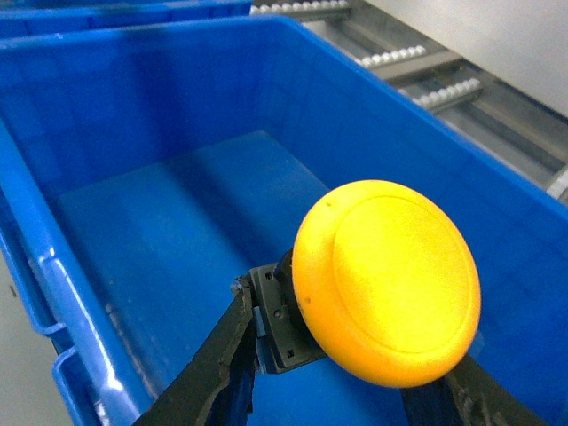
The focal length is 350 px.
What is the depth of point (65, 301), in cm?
15.6
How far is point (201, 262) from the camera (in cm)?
36.8
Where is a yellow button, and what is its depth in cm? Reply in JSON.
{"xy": [385, 279], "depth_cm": 6.2}
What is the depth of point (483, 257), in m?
0.331
